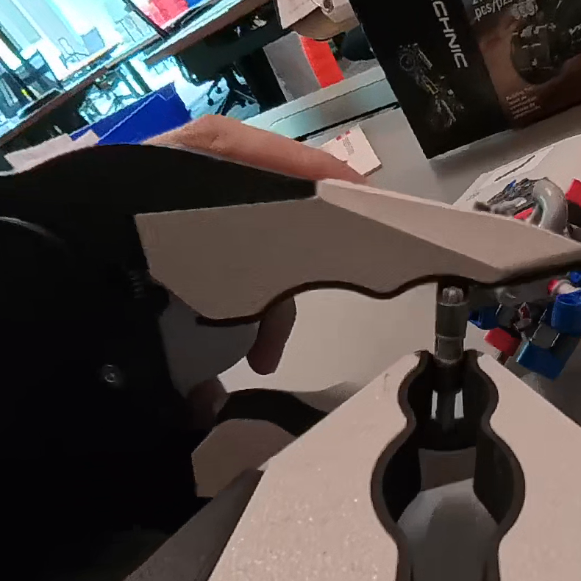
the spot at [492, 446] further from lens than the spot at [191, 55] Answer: no
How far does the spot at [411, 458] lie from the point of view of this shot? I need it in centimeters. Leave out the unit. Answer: 9.9
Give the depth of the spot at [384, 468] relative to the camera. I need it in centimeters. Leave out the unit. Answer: 9.2
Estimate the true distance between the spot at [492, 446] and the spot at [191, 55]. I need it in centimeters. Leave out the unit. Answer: 267.6
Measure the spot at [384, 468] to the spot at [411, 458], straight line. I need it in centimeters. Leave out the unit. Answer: 1.0
